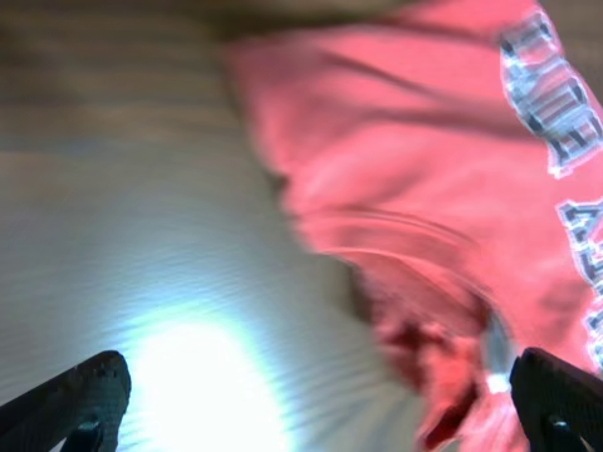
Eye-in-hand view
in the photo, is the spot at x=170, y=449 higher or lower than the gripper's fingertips lower
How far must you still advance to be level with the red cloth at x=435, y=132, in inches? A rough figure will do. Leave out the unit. 5
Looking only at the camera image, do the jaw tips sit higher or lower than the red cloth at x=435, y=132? lower
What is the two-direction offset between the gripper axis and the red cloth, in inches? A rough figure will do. right 2, up 1
